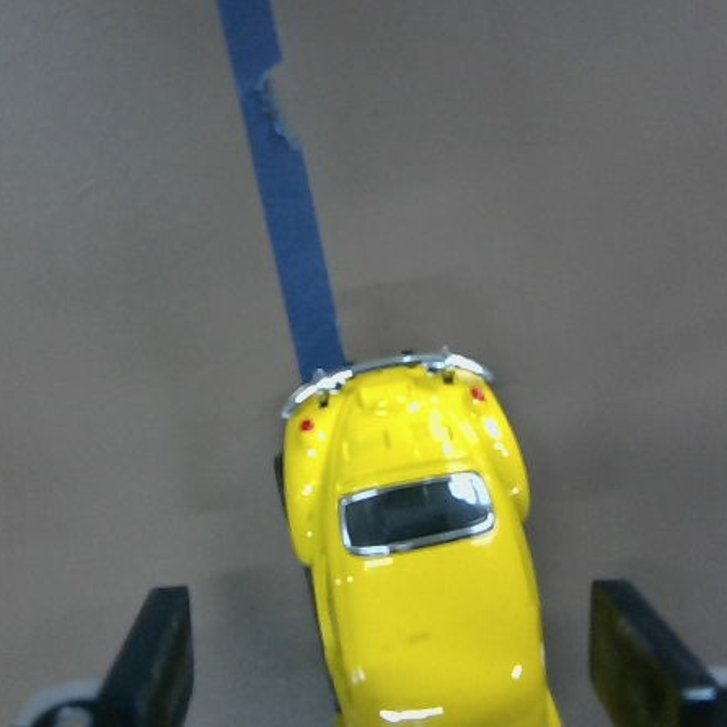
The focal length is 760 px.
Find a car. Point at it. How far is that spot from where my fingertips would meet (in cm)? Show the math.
Where the fingertips would meet: at (386, 608), depth ≈ 16.0 cm
Car: at (401, 473), depth ≈ 13.8 cm
Ahead = object depth - fingertip depth = 13.8 - 16.0 = -2.2 cm
Right of the fingertips ≈ 0.1 cm
Down from the fingertips ≈ -3.3 cm
Distance = sqrt(ahead^2 + right^2 + down^2) = sqrt((-2.2)^2 + 0.1^2 + (-3.3)^2) = 4.0 cm
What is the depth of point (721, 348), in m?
0.161
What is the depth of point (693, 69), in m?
0.150
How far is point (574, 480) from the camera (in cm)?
16.6
